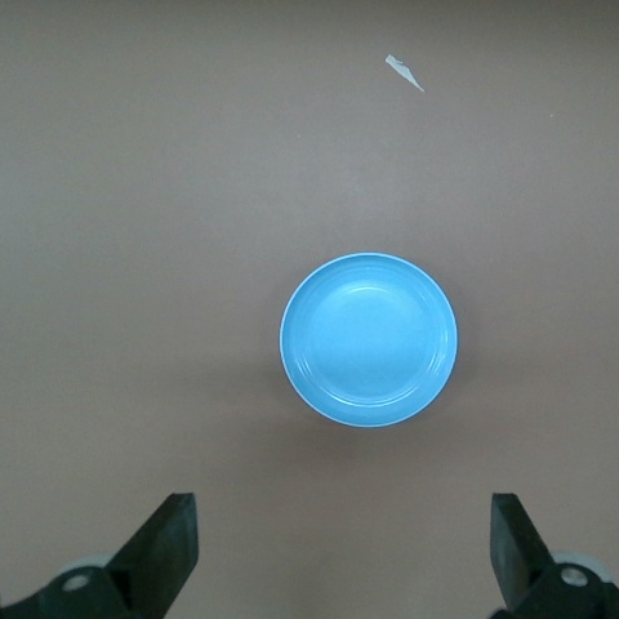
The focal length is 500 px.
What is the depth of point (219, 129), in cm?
55.0
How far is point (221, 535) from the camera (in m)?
0.603
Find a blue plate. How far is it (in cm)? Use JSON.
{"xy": [368, 325], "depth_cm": 57.7}
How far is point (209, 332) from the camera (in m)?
0.575
